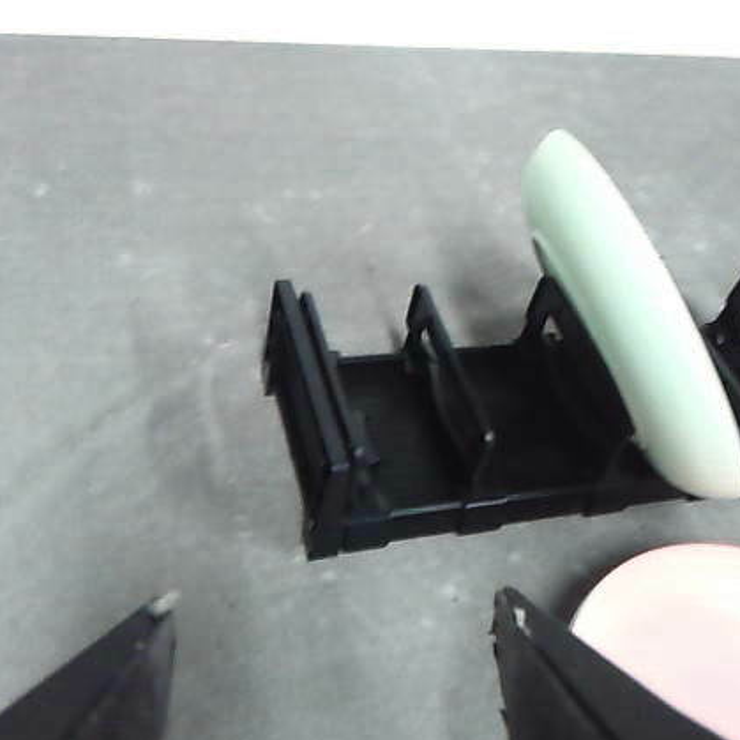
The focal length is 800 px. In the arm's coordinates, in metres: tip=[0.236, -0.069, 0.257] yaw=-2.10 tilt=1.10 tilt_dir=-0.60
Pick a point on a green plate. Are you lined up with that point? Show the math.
Green plate: at (641, 318)
Spot straight below the gripper: below the image
Error right in the image ≈ 0.136 m
Error up in the image ≈ 0.188 m
Image right, in the arm's axes = (cos(yaw), sin(yaw)) = (cos(-2.10), sin(-2.10)) = (-0.505, -0.863)
Image up, in the arm's axes = (-sin(yaw), cos(yaw)) = (0.863, -0.505)
Move = error right * image right + error up * image up = 0.136 * (-0.505, -0.863) + 0.188 * (0.863, -0.505) = (0.094, -0.212) m
Goal = tip + move = (0.236, -0.069) + (0.094, -0.212) = (0.330, -0.281) m
Distance to move = sqrt(0.094^2 + (-0.212)^2) = 0.232 m
Lined up (within 0.02 m)? 0.232 >= 0.02, so no
